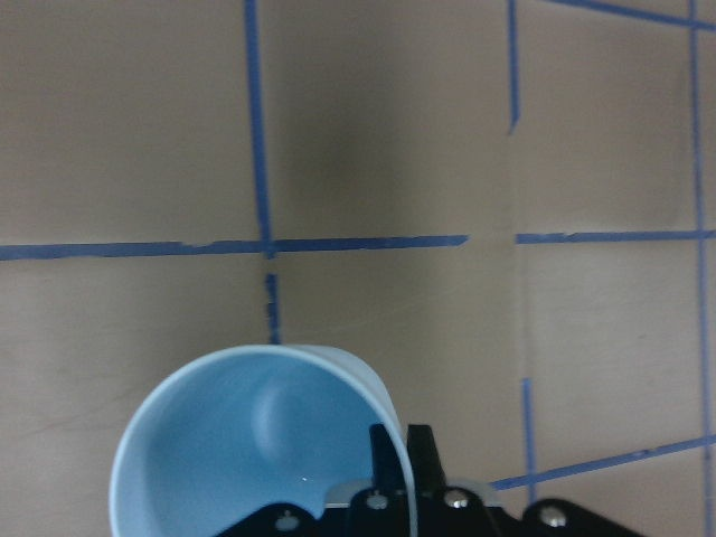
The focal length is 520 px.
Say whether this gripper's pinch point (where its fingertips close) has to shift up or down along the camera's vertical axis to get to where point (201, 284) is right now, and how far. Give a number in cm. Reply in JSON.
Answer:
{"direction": "up", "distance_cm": 4.7}

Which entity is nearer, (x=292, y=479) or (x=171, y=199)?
(x=292, y=479)

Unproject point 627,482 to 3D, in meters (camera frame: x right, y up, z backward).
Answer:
(0.289, -0.230, -0.562)

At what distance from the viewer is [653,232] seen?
1.838ft

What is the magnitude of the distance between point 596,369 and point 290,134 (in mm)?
389

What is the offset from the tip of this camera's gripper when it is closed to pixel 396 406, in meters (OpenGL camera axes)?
(0.019, -0.064, -0.304)

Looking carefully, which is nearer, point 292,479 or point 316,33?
point 292,479

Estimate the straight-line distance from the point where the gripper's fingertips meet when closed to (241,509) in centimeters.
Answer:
6.7

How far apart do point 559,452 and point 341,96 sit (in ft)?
1.33

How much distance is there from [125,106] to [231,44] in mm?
93

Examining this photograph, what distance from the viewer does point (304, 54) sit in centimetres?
42.1

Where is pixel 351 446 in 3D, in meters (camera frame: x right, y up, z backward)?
(-0.004, -0.069, -0.202)

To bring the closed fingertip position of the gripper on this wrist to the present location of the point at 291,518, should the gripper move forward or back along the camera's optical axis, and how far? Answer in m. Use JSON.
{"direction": "back", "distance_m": 0.056}

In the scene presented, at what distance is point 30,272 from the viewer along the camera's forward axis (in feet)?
1.19

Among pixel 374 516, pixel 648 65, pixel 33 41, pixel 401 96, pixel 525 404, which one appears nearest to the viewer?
pixel 374 516

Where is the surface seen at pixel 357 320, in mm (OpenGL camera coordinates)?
(-3, -43, -447)

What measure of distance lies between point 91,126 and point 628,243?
1.681 ft

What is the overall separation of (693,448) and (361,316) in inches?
17.34

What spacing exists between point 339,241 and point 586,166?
0.897ft

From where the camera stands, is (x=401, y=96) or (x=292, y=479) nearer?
(x=292, y=479)

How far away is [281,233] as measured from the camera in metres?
0.42

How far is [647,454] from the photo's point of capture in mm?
569

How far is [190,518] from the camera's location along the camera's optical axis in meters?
0.17

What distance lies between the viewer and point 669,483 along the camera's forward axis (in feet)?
1.92

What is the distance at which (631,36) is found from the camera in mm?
540

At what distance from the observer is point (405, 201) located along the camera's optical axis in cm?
45.8

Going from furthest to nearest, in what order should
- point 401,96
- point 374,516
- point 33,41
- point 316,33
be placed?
point 401,96 → point 316,33 → point 33,41 → point 374,516
